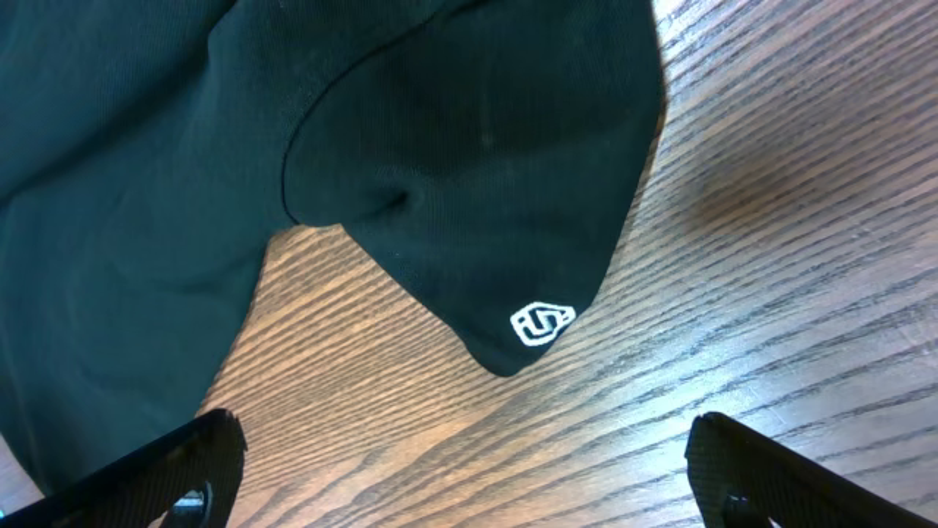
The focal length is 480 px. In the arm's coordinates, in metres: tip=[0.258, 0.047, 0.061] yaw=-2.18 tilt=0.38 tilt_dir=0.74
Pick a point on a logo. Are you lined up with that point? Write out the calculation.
Logo: at (538, 321)
Spot straight below the gripper: (526, 330)
Error right in the image: about 0.004 m
Error up in the image: about 0.004 m
Image right, in the arm's axes = (cos(yaw), sin(yaw)) = (cos(-2.18), sin(-2.18)) = (-0.572, -0.820)
Image up, in the arm's axes = (-sin(yaw), cos(yaw)) = (0.820, -0.572)
Move = error right * image right + error up * image up = 0.004 * (-0.572, -0.820) + 0.004 * (0.820, -0.572) = (0.001, -0.006) m
New position = tip + move = (0.258, 0.047) + (0.001, -0.006) = (0.259, 0.041) m
Distance to move = sqrt(0.001^2 + (-0.006)^2) = 0.006 m
Lined up (within 0.02 m)? 0.006 < 0.02, so yes
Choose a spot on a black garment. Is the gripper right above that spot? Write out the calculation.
Black garment: at (434, 123)
Spot straight below the gripper: (526, 330)
Error right in the image: about -0.031 m
Error up in the image: about 0.056 m
Image right, in the arm's axes = (cos(yaw), sin(yaw)) = (cos(-2.18), sin(-2.18)) = (-0.572, -0.820)
Image up, in the arm's axes = (-sin(yaw), cos(yaw)) = (0.820, -0.572)
Move = error right * image right + error up * image up = -0.031 * (-0.572, -0.820) + 0.056 * (0.820, -0.572) = (0.064, -0.007) m
New position = tip + move = (0.258, 0.047) + (0.064, -0.007) = (0.322, 0.040) m
Distance to move = sqrt(0.064^2 + (-0.007)^2) = 0.064 m
Lined up (within 0.02 m)? 0.064 >= 0.02, so no
